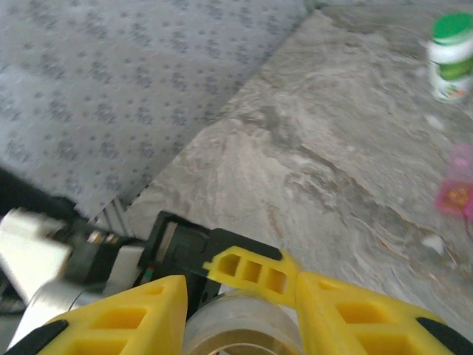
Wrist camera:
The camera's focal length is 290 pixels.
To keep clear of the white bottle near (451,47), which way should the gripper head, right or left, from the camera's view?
left
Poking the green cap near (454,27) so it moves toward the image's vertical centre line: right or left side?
right
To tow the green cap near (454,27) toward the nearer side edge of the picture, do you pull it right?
yes
